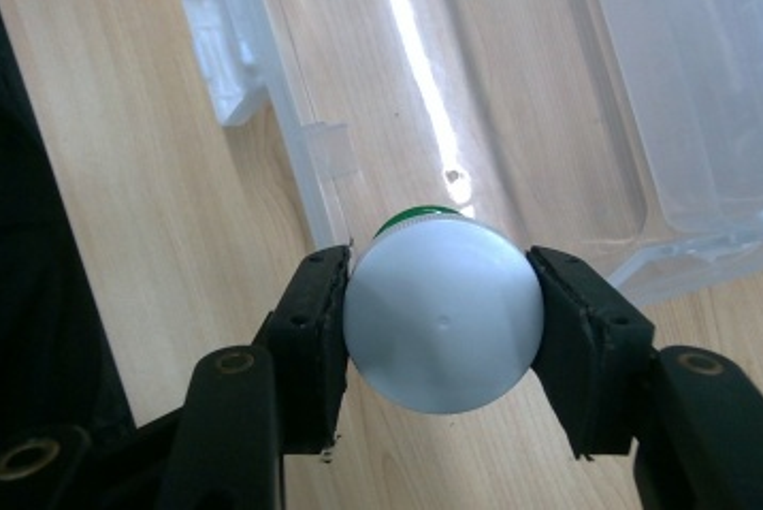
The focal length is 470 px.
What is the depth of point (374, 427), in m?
0.27
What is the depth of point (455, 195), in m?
0.27
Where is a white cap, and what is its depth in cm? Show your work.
Pixel: (442, 297)
Edge pixels: (346, 313), (542, 313)
Apparent span = 542 - 346 = 196 px
Actual span ≈ 3.7 cm
Distance = focal length · actual span / apparent span = 470 · 3.7 / 196 = 8.9 cm
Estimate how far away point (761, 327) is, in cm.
27.9
